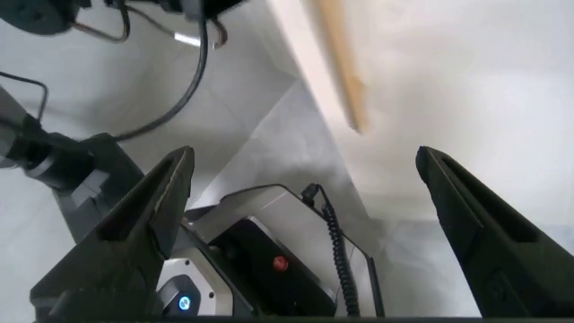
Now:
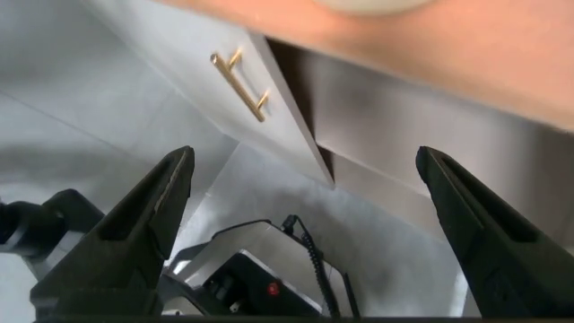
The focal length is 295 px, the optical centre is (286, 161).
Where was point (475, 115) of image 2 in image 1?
out of view
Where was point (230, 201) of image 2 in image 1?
[265, 150]
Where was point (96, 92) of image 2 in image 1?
out of view
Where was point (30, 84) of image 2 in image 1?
out of view
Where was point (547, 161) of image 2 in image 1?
out of view
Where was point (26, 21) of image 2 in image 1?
out of view
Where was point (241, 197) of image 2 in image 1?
[278, 147]
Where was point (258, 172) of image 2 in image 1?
[299, 122]
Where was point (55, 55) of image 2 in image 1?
out of view
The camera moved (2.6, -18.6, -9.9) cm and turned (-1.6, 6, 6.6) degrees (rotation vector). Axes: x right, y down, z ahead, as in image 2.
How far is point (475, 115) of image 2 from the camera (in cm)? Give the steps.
Match in image 1: out of view, so can't triangulate
Depth ≈ 47.3 cm
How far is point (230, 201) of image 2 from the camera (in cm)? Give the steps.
Match in image 1: (265, 150)
Lens distortion: small
Without the rotation = (265, 150) rotated by (1.6, -6, -6.6) degrees = (232, 146)
Shift in y = 146 - 201 = -55 px
Pixels from centre = 146 - 161 = -15 px
Depth = (focal length × move down - pixels from centre × move ahead) / shift = (295 × (-18.6) - (-15) × (-9.9)) / (-55) = (-5487 - 148.5) / (-55) = -5635.5 / (-55) = 102.5 cm
